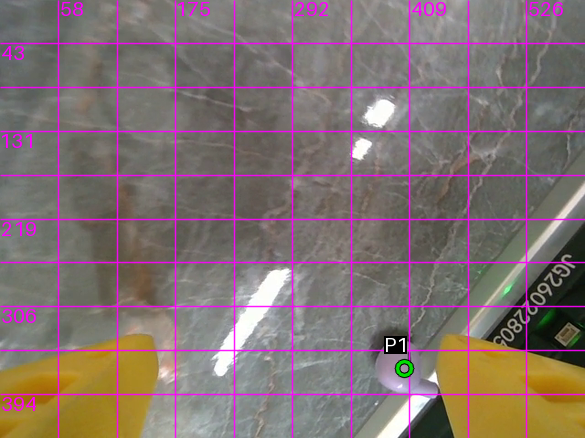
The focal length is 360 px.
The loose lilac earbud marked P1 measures 14mm across.
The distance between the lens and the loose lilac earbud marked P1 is 114mm.
